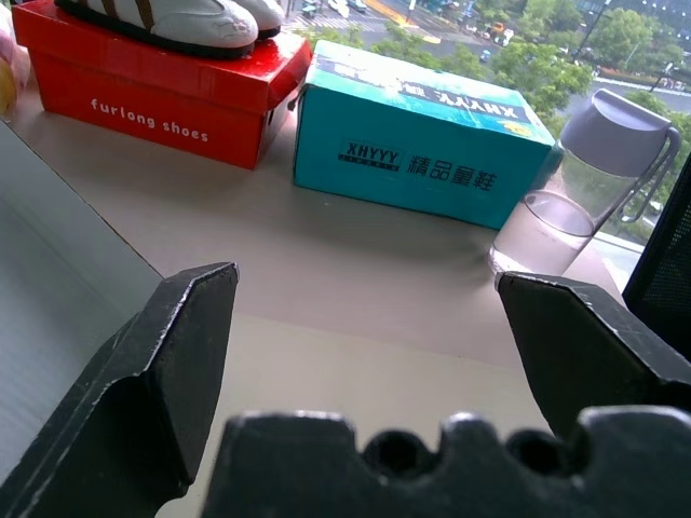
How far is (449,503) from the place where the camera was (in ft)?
0.135

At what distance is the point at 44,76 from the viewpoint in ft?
1.036

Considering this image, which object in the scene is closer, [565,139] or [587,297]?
[587,297]

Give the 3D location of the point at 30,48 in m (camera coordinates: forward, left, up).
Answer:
(0.298, 0.223, 0.148)

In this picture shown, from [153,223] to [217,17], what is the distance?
0.155 meters

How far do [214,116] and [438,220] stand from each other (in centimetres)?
20.8

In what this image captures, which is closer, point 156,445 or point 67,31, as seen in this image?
point 156,445

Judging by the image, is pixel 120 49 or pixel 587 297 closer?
pixel 587 297

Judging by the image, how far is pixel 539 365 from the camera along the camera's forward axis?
8.5cm

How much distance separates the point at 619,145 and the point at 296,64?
0.264 m

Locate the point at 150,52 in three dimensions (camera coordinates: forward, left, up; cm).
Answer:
(30.0, 13.7, 14.6)

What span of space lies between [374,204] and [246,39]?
16.4cm

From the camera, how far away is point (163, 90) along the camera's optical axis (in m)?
0.317

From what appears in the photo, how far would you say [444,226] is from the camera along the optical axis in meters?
0.375

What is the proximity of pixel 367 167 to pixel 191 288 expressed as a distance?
0.936ft

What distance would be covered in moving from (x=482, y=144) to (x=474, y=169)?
23 millimetres

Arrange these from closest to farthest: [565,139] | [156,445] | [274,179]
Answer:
[156,445] → [565,139] → [274,179]

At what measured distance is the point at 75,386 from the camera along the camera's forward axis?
0.184ft

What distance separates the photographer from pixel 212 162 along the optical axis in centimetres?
35.1

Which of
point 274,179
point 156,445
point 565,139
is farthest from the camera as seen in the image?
point 274,179

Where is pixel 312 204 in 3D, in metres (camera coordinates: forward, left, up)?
(0.351, 0.025, 0.043)

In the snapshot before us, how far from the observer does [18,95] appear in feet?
1.143

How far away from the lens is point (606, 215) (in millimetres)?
302
